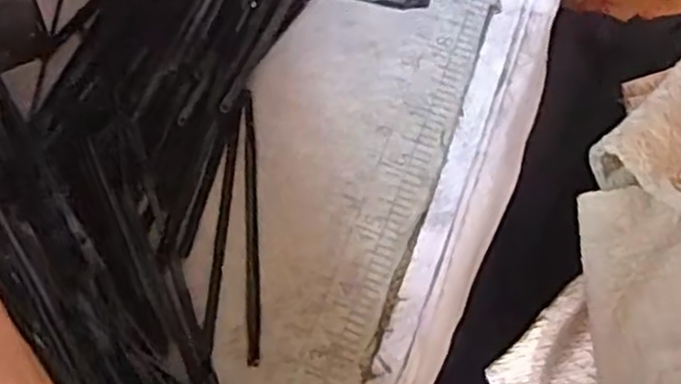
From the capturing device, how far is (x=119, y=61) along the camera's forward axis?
28.1 cm

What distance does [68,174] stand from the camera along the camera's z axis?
27.4cm

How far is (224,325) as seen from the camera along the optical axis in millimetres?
259

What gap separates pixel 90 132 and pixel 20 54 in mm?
49

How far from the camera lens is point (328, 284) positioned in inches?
10.36

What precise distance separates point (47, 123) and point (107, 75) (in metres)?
0.03

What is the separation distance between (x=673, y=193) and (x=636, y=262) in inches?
1.09

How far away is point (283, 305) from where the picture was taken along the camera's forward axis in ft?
0.86

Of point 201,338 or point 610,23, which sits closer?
point 201,338

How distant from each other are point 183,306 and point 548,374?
18.2 cm

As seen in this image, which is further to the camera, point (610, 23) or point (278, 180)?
point (610, 23)

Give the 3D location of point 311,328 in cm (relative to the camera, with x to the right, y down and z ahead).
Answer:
(-1.0, 4.7, 25.8)

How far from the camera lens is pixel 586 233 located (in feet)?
0.85

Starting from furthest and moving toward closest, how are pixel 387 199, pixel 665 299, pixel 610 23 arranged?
pixel 610 23 > pixel 387 199 > pixel 665 299

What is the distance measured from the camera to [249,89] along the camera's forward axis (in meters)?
0.28

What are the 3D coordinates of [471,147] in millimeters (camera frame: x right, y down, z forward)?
(47, -16, 271)

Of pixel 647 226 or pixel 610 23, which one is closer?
pixel 647 226

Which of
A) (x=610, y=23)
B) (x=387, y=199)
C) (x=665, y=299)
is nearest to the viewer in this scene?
(x=665, y=299)

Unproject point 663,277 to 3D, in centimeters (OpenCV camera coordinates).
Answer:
(10.5, 2.8, 24.6)

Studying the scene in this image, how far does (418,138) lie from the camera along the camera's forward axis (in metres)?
0.28

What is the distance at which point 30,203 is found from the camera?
0.27 meters

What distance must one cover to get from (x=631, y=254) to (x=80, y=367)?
18.4 centimetres

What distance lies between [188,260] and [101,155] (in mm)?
52
